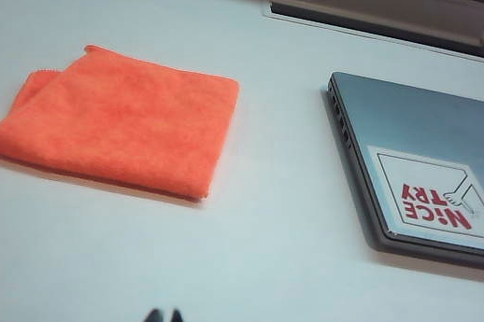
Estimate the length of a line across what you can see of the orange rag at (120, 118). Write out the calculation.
Real size ≈ 16.6 cm
Edge pixels: (17, 93), (223, 143)
Apparent size = √((223 - 17)² + (143 - 93)²) = 212 px
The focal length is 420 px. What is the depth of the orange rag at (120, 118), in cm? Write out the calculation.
Depth = focal length · real size / apparent size = 420 · 16.6 / 212 = 32.9 cm
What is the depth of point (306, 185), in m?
0.335
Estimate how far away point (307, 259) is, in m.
0.277
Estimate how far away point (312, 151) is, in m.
0.371
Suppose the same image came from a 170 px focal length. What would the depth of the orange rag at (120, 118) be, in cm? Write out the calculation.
Depth = focal length · real size / apparent size = 170 · 16.6 / 212 = 13.3 cm
